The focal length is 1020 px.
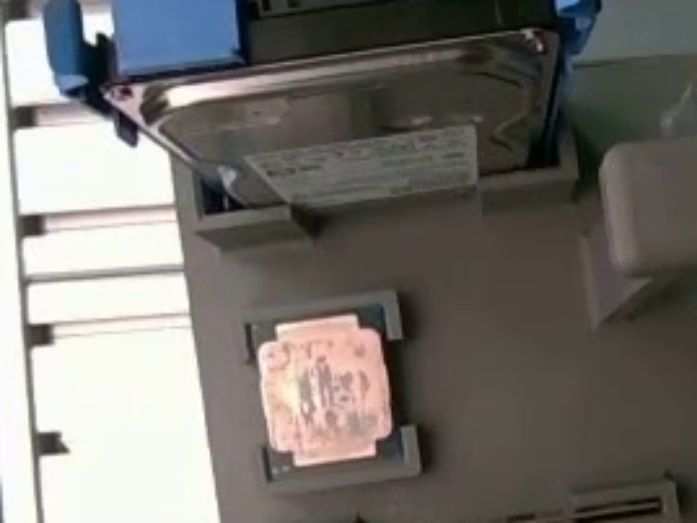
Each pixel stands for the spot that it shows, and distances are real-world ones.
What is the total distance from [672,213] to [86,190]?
0.24m

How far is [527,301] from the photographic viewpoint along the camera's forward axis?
1.178ft

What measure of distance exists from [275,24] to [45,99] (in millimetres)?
196

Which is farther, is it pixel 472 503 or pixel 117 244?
pixel 117 244

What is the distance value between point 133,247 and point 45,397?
0.06m

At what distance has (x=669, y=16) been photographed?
0.37 meters

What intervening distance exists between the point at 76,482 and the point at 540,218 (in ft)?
0.64

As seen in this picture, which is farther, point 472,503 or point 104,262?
point 104,262

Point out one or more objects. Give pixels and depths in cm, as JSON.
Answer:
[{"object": "processor chip", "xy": [319, 394], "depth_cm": 35.3}, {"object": "hard drive", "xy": [345, 102], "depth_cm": 24.7}, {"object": "grey holder tray", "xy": [516, 280], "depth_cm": 36.1}]

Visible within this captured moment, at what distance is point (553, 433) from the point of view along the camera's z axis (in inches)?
13.81

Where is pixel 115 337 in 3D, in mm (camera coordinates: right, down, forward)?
(-84, 29, 389)

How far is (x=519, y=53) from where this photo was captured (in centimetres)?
23.3

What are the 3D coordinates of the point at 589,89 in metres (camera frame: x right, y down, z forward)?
(0.087, -0.062, 0.370)

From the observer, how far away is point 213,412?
1.221ft

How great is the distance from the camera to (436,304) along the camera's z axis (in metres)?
0.36

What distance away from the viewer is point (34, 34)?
407mm

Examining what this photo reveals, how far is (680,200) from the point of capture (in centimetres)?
22.3

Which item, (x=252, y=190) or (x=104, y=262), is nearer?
(x=252, y=190)
